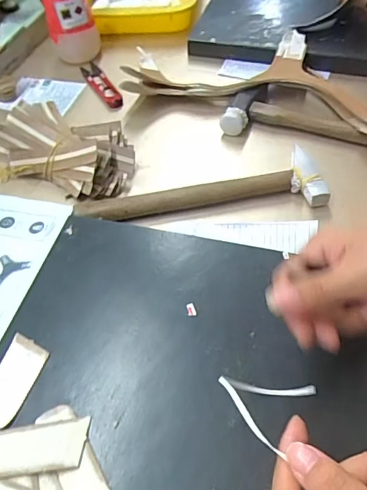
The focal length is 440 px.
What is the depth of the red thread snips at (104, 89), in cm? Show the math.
Edge pixels: (83, 66), (120, 108)
Actual size ≈ 7.6 cm
Size in the image = sqrt((120 - 83)^2 + (108 - 66)^2) = 56 px
Depth = focal length * actual size / size in the image = 440 * 7.6 / 56 = 59.7 cm
